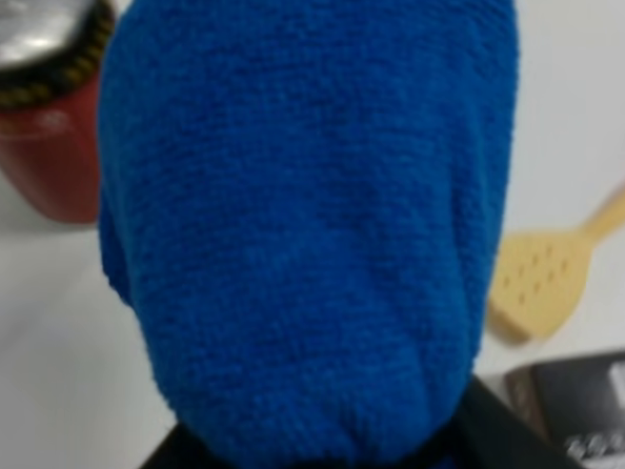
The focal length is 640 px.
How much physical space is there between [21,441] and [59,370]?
0.031 m

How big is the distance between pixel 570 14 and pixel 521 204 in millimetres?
148

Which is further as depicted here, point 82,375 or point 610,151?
point 610,151

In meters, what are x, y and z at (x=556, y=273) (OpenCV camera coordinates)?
(0.115, 0.019, 0.305)

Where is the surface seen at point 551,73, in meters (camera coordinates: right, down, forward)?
(0.141, -0.095, 0.379)

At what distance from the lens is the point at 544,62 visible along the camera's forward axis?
38.2 centimetres

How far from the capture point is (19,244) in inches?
11.76

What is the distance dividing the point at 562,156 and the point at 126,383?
0.253 m

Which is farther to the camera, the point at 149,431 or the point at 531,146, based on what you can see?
the point at 531,146

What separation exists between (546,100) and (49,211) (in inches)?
10.72

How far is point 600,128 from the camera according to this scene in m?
0.364

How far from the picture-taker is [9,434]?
26.2cm

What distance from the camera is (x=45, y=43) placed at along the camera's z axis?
203 mm

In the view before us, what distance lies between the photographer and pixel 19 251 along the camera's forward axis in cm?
29.7

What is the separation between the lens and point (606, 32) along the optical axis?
0.398 meters

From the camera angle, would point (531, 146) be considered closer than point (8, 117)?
No

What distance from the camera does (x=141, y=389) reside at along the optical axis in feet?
0.904
